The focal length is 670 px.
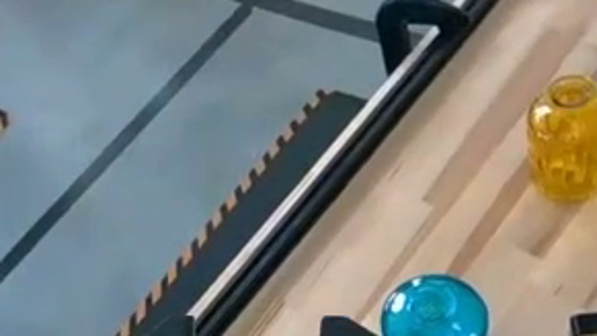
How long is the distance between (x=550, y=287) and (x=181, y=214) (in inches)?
56.61

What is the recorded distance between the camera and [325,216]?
632 mm

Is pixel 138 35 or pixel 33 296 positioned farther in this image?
pixel 138 35

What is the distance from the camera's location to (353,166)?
0.655 metres

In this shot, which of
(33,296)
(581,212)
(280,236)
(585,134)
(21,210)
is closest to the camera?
(585,134)

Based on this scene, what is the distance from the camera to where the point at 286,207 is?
2.086ft

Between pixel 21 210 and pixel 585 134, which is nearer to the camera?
pixel 585 134

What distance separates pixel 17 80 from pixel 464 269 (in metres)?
2.397

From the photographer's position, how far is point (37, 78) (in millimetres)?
2519

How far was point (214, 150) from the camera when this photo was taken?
1990 millimetres

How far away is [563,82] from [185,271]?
1326 millimetres

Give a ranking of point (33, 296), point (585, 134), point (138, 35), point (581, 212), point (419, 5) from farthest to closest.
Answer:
point (138, 35), point (33, 296), point (419, 5), point (581, 212), point (585, 134)

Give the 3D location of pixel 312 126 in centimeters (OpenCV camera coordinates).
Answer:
(3.3, -11.4, 190.8)

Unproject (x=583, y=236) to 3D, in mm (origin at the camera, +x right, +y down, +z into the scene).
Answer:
(220, 55, 550)

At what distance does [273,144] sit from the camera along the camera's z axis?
192.3 centimetres

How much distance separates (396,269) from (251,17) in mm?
1885

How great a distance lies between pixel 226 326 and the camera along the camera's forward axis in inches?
23.01

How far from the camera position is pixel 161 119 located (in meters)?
2.152

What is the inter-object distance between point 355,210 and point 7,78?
234.5 cm

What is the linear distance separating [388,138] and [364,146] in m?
0.027

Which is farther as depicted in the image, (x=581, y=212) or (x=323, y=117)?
(x=323, y=117)

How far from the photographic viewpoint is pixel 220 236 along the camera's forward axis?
175.2cm

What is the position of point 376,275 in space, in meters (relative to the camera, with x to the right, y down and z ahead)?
(0.065, 0.093, 0.578)
